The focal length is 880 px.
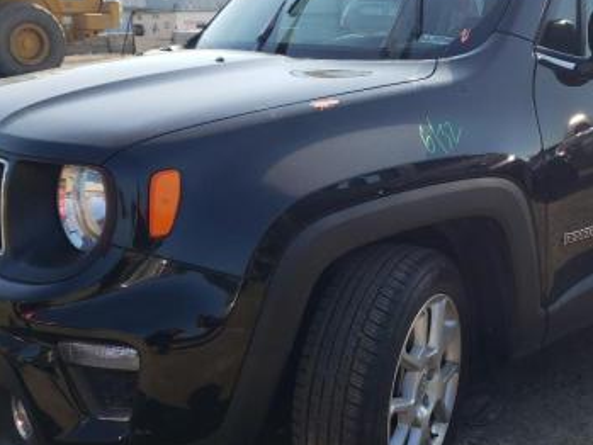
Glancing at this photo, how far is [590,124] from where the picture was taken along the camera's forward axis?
9.23ft

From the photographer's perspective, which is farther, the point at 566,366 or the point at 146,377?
the point at 566,366

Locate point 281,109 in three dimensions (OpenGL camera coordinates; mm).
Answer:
(-37, 288, -2250)

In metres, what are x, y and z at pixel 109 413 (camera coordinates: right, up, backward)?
(-0.44, -0.46, -2.15)

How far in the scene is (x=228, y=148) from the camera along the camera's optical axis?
2.13 meters

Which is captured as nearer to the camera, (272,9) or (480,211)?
(480,211)

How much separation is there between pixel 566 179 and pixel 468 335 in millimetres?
592

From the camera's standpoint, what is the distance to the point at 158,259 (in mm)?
2062

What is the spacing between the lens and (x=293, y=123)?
7.27 feet

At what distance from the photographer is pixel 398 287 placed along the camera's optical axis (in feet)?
7.61

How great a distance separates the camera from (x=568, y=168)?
2.75 metres

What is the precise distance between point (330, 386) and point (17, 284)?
0.80 m

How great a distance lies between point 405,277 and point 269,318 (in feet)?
1.38

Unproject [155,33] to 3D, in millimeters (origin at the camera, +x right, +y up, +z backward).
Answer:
(-4174, 5653, -26679)

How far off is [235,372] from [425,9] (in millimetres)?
1441

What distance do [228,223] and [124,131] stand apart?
354 mm

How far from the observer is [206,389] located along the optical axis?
83.6 inches

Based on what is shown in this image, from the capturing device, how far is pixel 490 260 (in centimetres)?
270

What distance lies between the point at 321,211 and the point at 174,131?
0.41 metres

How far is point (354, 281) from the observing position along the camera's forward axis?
2.32 metres

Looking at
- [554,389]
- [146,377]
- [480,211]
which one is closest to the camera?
[146,377]

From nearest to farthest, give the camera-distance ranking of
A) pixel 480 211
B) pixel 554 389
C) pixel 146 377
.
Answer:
1. pixel 146 377
2. pixel 480 211
3. pixel 554 389

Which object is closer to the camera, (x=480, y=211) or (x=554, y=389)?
(x=480, y=211)
